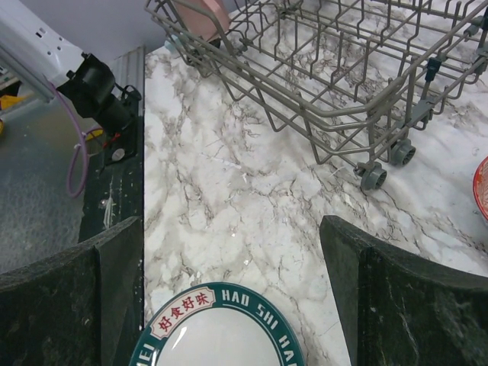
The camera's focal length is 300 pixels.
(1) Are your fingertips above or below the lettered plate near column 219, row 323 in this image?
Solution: Above.
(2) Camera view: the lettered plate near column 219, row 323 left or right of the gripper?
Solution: Left.
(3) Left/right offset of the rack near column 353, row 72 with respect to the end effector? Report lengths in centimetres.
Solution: 18.7 cm to the right.
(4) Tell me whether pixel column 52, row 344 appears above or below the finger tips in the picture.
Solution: Below.
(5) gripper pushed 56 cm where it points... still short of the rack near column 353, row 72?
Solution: No.
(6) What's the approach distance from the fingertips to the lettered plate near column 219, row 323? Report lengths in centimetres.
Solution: About 1.4 cm.
